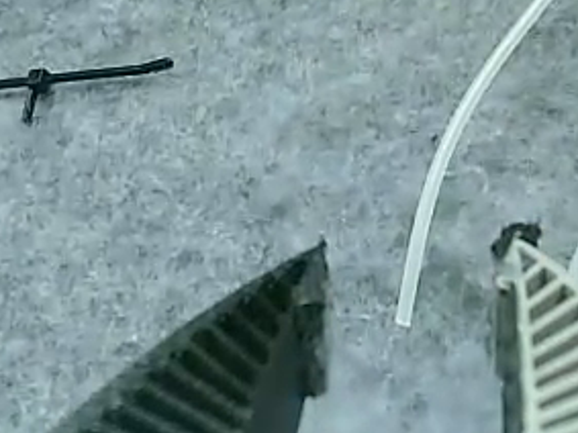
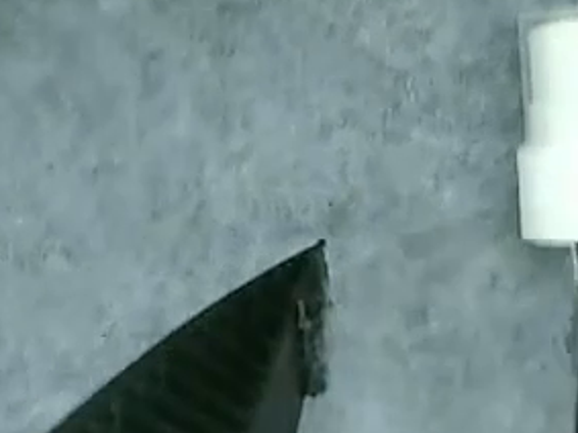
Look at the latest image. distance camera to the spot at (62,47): 7.7 in
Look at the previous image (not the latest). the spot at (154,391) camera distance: 4.2 in
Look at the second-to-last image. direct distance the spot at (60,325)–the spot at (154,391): 4.5 in
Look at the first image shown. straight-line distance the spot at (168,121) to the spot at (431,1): 2.6 in
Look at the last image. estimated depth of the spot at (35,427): 8.6 in
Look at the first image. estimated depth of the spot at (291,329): 4.8 in
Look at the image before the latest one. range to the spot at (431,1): 7.9 in
